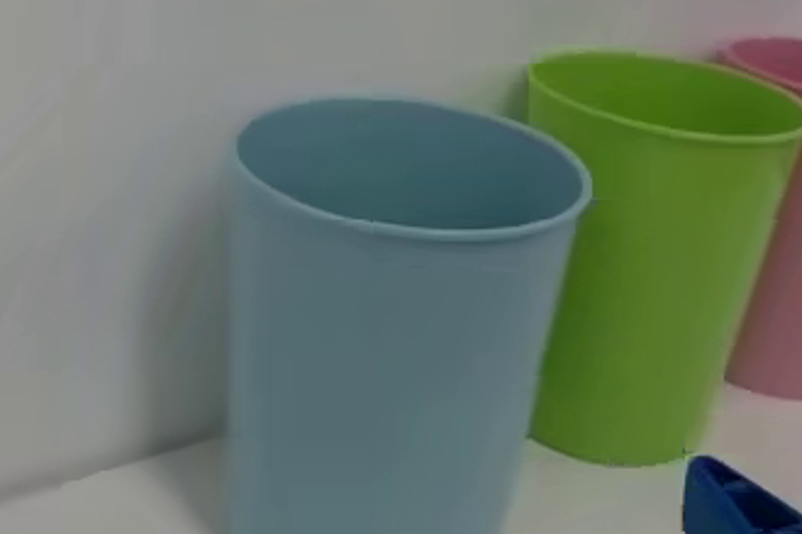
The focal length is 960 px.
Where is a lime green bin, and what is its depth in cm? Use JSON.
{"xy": [688, 188], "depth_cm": 52.0}
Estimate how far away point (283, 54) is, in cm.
51.5
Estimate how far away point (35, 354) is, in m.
0.509
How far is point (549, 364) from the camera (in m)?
0.594
